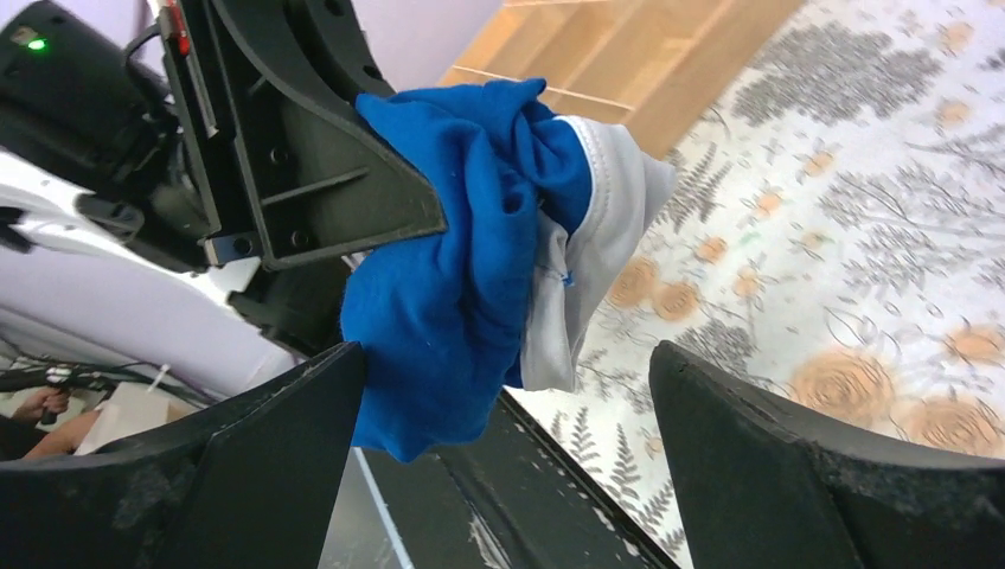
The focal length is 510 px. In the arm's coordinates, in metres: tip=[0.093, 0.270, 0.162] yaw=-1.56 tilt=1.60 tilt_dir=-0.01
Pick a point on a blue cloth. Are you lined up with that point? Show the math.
Blue cloth: at (437, 291)
Going straight down, the gripper lands at: (538, 375)
Error right in the image ≈ -0.001 m
Error up in the image ≈ 0.007 m
Image right, in the arm's axes = (cos(yaw), sin(yaw)) = (cos(-1.56), sin(-1.56)) = (0.011, -1.000)
Image up, in the arm's axes = (-sin(yaw), cos(yaw)) = (1.000, 0.011)
Move = error right × image right + error up × image up = -0.001 × (0.011, -1.000) + 0.007 × (1.000, 0.011) = (0.007, 0.001) m
Goal = tip + move = (0.093, 0.270) + (0.007, 0.001) = (0.100, 0.271) m
Length of the move = √(0.007² + 0.001²) = 0.007 m
Lined up (within 0.02 m)? 0.007 < 0.02, so yes
